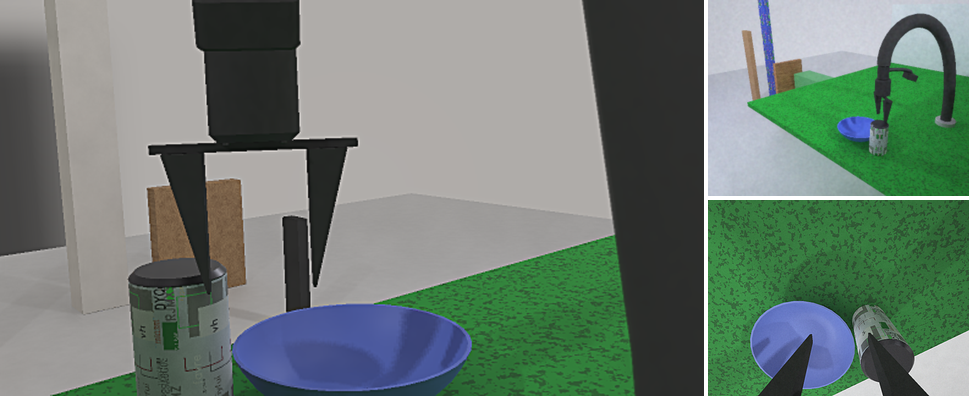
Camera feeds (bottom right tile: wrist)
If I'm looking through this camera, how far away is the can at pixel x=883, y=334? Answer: 17.4 centimetres
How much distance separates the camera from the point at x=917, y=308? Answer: 28.0 centimetres
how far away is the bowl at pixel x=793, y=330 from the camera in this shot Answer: 29.1 centimetres
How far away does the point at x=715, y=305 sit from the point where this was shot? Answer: 27.8 centimetres
